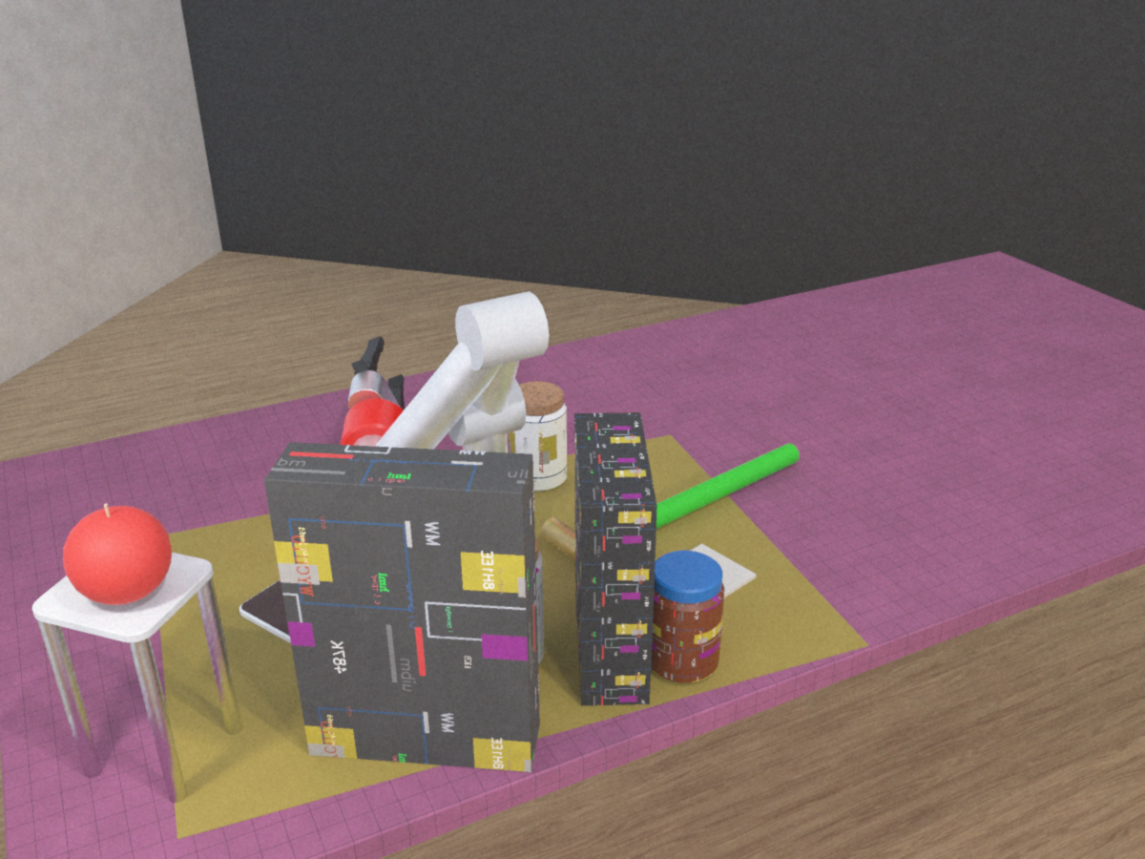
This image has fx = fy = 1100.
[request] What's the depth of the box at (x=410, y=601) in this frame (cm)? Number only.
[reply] 83.2
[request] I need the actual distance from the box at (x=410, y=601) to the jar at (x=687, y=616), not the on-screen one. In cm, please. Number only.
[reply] 25.6
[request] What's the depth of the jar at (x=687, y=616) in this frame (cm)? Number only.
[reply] 95.5
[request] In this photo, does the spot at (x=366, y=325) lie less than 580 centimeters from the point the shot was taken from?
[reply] yes
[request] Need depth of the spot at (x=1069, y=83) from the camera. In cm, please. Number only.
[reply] 340.7
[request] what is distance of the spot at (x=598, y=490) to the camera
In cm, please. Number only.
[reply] 89.4
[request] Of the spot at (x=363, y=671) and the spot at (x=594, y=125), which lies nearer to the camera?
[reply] spot at (x=363, y=671)
